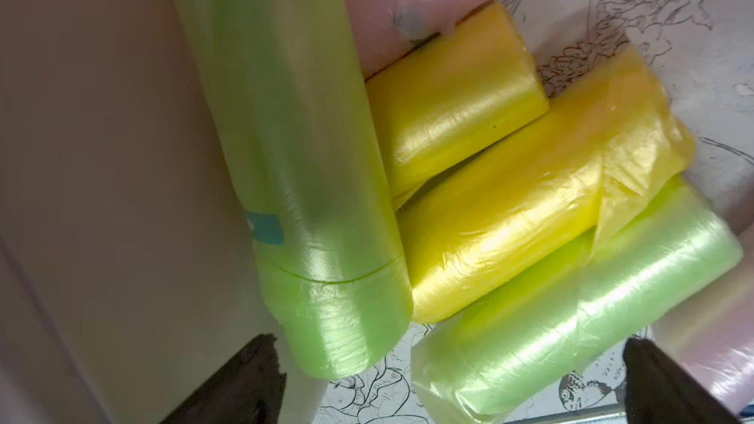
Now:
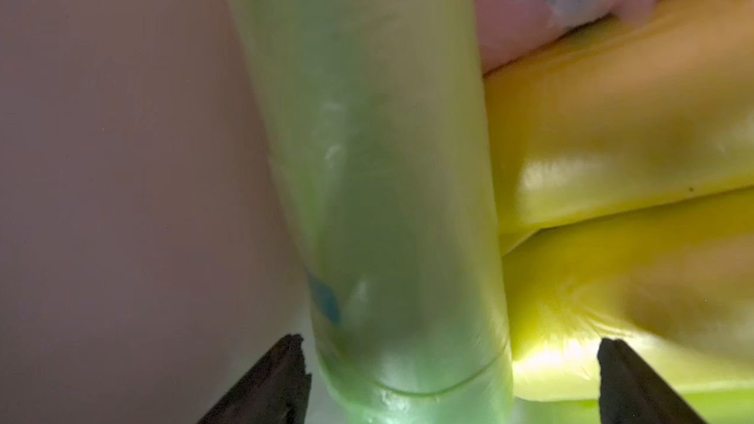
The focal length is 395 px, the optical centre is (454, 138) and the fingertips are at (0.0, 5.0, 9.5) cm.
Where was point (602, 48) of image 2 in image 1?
[431, 53]
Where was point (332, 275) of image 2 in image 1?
[278, 205]
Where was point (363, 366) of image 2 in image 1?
[298, 270]
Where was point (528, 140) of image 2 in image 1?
[398, 115]
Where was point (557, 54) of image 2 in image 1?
[409, 59]
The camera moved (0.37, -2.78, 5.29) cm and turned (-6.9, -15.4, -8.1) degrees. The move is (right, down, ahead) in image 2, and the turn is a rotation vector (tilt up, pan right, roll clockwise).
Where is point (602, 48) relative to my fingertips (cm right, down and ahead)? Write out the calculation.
Same point in image 1: (431, 53)
Lens distortion: small, but non-square pixels can throw off triangulation
Depth ≈ 9.2 cm
Right of the camera = (x - centre x) * depth / focal length = (602 - 454) * 9.2 / 395 = 3.4 cm
Down from the camera = (y - centre y) * depth / focal length = (48 - 138) * 9.2 / 395 = -2.1 cm
Offset = (right, down, depth) - fingertips = (3.4, -2.1, 9.2) - (0.0, 5.0, 9.5) = (3.4, -7.1, -0.3) cm
Would the fingertips close on that exact spot? no
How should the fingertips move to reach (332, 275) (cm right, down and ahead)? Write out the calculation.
Same point in image 1: (278, 205)
Lens distortion: small
With the camera's turn undone = (278, 205) rotated by (6.9, 15.4, 8.1) degrees = (391, 137)
Shift in y = 137 - 275 = -138 px
Pixels from centre = 137 - 138 = -1 px
Depth = (focal length * move down - pixels from centre * move ahead) / shift = (395 * (-2.78) - (-1) * 5.29) / (-138) = (-1098.1 - (-5.29)) / (-138) = -1092.81 / (-138) = 7.9 cm
Right of the camera = (x - centre x) * depth / focal length = (332 - 454) * 7.9 / 395 = -2.4 cm
Down from the camera = (y - centre y) * depth / focal length = (275 - 138) * 7.9 / 395 = 2.7 cm
Offset = (right, down, depth) - fingertips = (-2.4, 2.7, 7.9) - (0.0, 5.0, 9.5) = (-2.4, -2.3, -1.6) cm
Would the fingertips close on that exact spot? no
